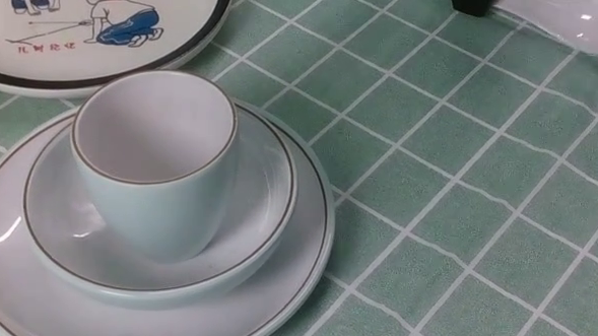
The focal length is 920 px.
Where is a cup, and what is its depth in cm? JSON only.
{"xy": [154, 127], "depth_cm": 43.0}
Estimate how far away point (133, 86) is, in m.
0.42
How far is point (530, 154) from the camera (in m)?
0.52
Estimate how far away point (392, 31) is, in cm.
59.2
